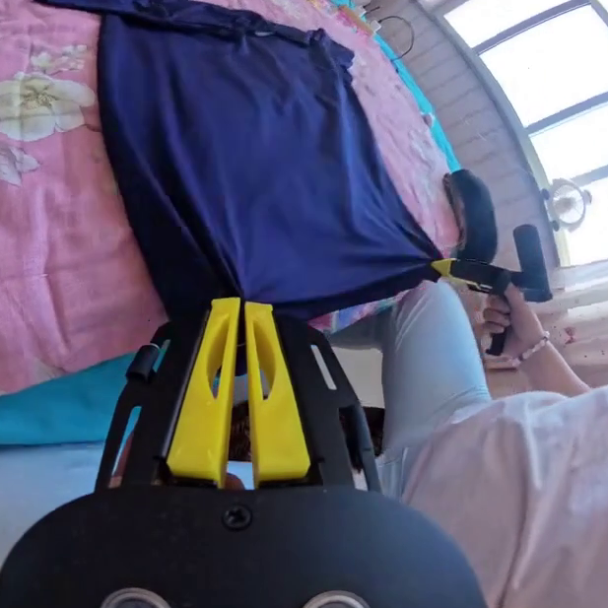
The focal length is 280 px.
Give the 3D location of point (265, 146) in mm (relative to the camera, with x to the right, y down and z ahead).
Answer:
(-39, -184, 291)

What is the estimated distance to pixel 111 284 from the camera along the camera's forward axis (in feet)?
0.557

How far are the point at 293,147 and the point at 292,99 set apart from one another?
0.099m

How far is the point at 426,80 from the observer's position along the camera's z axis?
1.437 meters

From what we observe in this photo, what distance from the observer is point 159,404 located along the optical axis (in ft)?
0.222

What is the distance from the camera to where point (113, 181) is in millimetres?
175

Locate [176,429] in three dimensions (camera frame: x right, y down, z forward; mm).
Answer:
(-32, 34, 64)

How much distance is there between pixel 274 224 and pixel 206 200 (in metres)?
0.083

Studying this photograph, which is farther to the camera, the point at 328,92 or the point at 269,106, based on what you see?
the point at 328,92

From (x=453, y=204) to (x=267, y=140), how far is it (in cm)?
67.9

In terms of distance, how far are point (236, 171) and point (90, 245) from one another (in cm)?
16.2

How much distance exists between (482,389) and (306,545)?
1.676 feet

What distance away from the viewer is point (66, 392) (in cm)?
15.3

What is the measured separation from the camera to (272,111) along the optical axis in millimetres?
308

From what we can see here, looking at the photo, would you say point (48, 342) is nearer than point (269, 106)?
Yes

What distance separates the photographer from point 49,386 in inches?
5.55

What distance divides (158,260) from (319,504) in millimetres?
201

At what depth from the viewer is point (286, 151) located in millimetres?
313

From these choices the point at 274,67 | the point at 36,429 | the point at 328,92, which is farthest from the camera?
the point at 328,92

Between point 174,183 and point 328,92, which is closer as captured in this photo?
point 174,183

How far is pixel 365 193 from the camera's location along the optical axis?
1.361 ft

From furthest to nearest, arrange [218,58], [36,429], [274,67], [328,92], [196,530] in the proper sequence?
[328,92]
[274,67]
[218,58]
[36,429]
[196,530]

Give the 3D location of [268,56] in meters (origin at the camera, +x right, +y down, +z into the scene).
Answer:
(-0.034, -0.385, 0.328)
